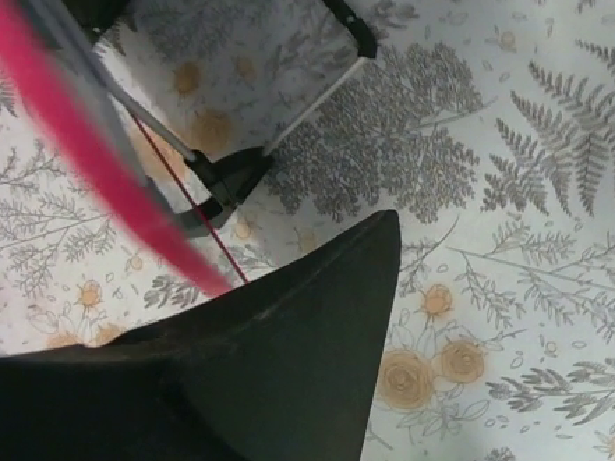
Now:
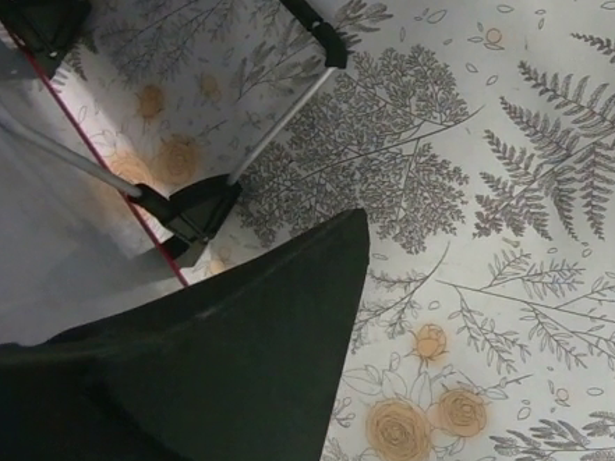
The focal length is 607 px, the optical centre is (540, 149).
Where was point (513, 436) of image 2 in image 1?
[506, 382]
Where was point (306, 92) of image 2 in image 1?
[338, 78]
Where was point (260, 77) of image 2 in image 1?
[293, 62]
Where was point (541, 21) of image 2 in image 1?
[550, 29]
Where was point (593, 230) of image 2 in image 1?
[584, 208]
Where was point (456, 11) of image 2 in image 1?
[476, 16]
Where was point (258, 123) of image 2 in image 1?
[290, 103]
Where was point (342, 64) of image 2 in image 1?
[371, 55]
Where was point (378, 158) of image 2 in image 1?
[399, 138]
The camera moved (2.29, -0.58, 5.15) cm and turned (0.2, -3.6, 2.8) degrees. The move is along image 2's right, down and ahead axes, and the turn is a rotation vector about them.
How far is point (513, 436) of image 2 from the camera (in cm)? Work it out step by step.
In image 1: (506, 382)
Lens distortion: small
Corrected for the turn = (506, 382) rotated by (-0.2, 3.6, -2.8) degrees = (556, 385)
Parallax in y = 385 - 436 = -51 px
Pixels from centre = 385 - 149 = 236 px
Depth = (focal length * move down - pixels from centre * move ahead) / parallax = (607 * (-0.58) - 236 * 5.15) / (-51) = (-352.06 - 1215.4) / (-51) = -1567.46 / (-51) = 30.7 cm
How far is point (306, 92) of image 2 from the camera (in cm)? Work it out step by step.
In image 1: (338, 78)
Lens distortion: small
Corrected for the turn = (338, 78) rotated by (-0.2, 3.6, -2.8) degrees = (377, 90)
Parallax in x = 377 - 306 = 71 px
Pixels from centre = 377 - 540 = -163 px
Depth = (focal length * move right - pixels from centre * move ahead) / parallax = (607 * 2.29 - (-163) * 5.15) / 71 = (1390.03 - (-839.45)) / 71 = 2229.48 / 71 = 31.4 cm
